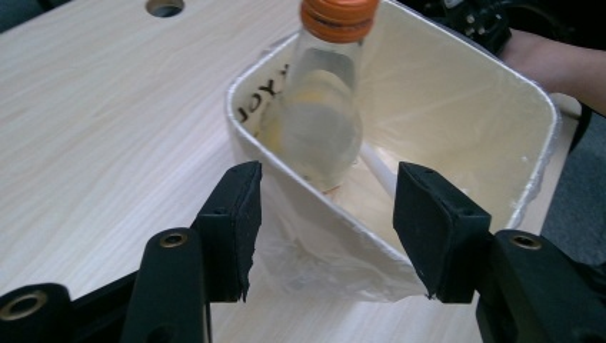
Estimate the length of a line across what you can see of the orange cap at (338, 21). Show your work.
True span ≈ 2.6 cm
Opposite edges: (302, 21), (372, 21)
Span in pixels = 372 - 302 = 70 px
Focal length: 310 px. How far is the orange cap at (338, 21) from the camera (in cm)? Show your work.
Distance = focal length * true span / span in pixels = 310 * 2.6 / 70 = 11.5 cm
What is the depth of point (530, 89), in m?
0.196
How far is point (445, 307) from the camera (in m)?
0.264
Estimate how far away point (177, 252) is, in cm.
6.6
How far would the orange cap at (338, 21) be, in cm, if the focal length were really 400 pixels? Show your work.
Distance = focal length * true span / span in pixels = 400 * 2.6 / 70 = 14.9 cm
